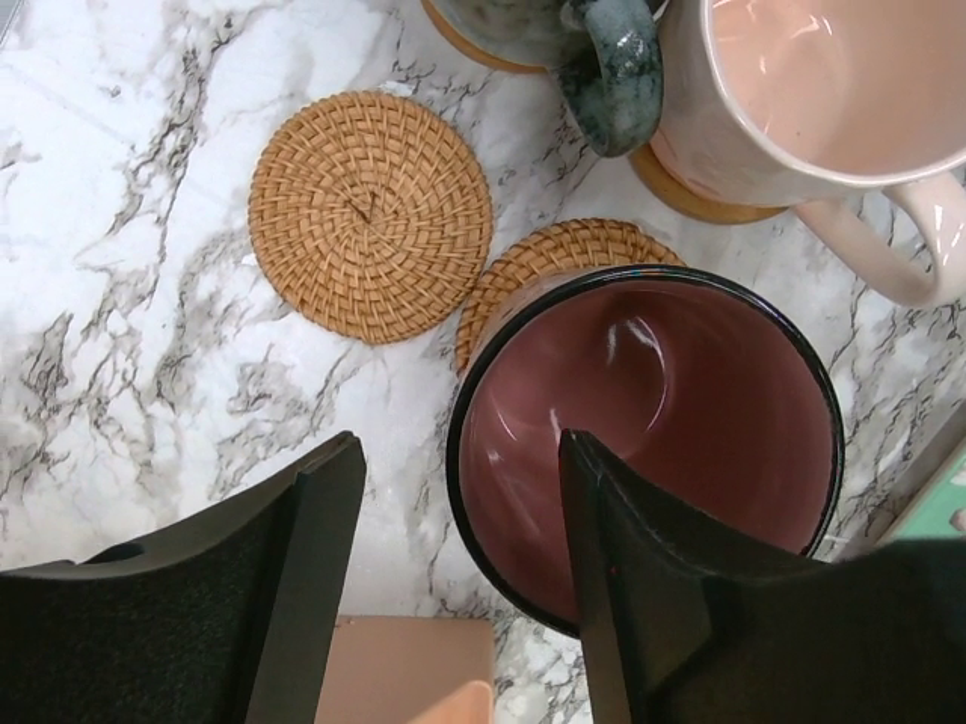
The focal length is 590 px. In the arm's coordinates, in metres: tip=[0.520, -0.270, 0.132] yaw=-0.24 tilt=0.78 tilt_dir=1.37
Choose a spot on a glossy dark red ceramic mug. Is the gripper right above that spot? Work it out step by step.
Glossy dark red ceramic mug: at (661, 370)
Going straight down, the gripper lands at: (459, 443)
Offset right in the picture ≈ 0.069 m
Offset up in the picture ≈ 0.012 m
Picture right, in the arm's axes = (cos(yaw), sin(yaw)) = (cos(-0.24), sin(-0.24)) = (0.971, -0.238)
Picture up, in the arm's axes = (-sin(yaw), cos(yaw)) = (0.238, 0.971)
Move = offset right × picture right + offset up × picture up = 0.069 × (0.971, -0.238) + 0.012 × (0.238, 0.971) = (0.070, -0.005) m
New position = tip + move = (0.520, -0.270) + (0.070, -0.005) = (0.590, -0.275) m
Length of the move = √(0.070² + (-0.005)²) = 0.070 m
Lined up (within 0.02 m)? 0.070 ≥ 0.02, so no
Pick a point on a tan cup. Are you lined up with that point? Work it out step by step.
Tan cup: at (806, 104)
Going straight down, the gripper lands at: (459, 443)
Offset right in the picture ≈ 0.127 m
Offset up in the picture ≈ 0.112 m
Picture right, in the arm's axes = (cos(yaw), sin(yaw)) = (cos(-0.24), sin(-0.24)) = (0.971, -0.238)
Picture up, in the arm's axes = (-sin(yaw), cos(yaw)) = (0.238, 0.971)
Move = offset right × picture right + offset up × picture up = 0.127 × (0.971, -0.238) + 0.112 × (0.238, 0.971) = (0.150, 0.079) m
New position = tip + move = (0.520, -0.270) + (0.150, 0.079) = (0.670, -0.191) m
Length of the move = √(0.150² + 0.079²) = 0.170 m
Lined up (within 0.02 m)? 0.170 ≥ 0.02, so no
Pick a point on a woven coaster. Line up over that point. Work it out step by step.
Woven coaster: at (370, 211)
Going straight down, the gripper lands at: (459, 443)
Offset right in the picture ≈ -0.043 m
Offset up in the picture ≈ 0.074 m
Picture right, in the arm's axes = (cos(yaw), sin(yaw)) = (cos(-0.24), sin(-0.24)) = (0.971, -0.238)
Picture up, in the arm's axes = (-sin(yaw), cos(yaw)) = (0.238, 0.971)
Move = offset right × picture right + offset up × picture up = -0.043 × (0.971, -0.238) + 0.074 × (0.238, 0.971) = (-0.024, 0.082) m
New position = tip + move = (0.520, -0.270) + (-0.024, 0.082) = (0.496, -0.188) m
Length of the move = √((-0.024)² + 0.082²) = 0.085 m
Already lined up (within 0.02 m)? 0.085 ≥ 0.02, so no
